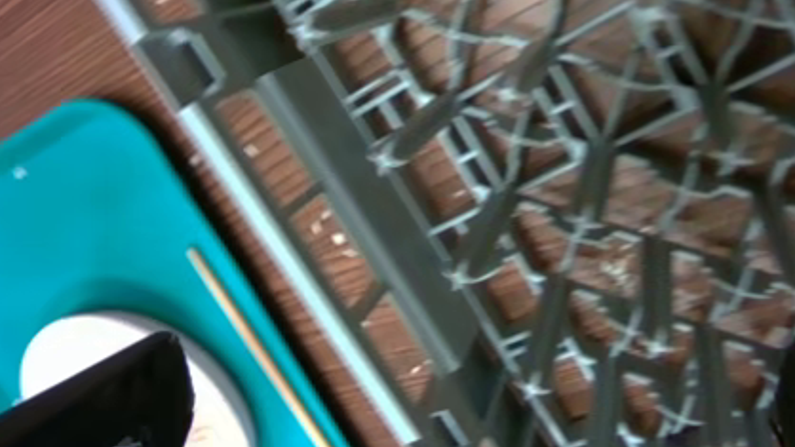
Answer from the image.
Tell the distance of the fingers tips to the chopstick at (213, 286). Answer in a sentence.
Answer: The chopstick at (213, 286) is located 0.340 m from the end effector's fingertips.
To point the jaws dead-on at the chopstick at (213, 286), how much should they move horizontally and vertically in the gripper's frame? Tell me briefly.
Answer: The gripper should go 0.169 m left and 0.171 m down.
